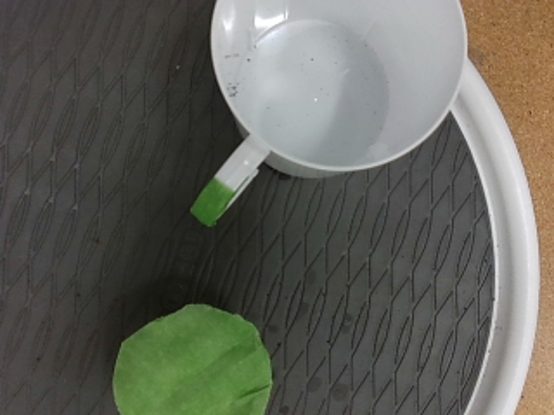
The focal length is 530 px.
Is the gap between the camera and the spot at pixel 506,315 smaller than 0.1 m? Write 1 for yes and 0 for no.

0

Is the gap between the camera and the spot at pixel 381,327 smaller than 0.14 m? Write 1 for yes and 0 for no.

0

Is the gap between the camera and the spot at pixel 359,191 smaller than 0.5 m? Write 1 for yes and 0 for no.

1

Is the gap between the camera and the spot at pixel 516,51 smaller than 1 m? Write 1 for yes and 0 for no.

1

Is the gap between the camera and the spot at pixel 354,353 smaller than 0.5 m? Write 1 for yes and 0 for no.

1

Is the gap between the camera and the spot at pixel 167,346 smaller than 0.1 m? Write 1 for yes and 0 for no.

0

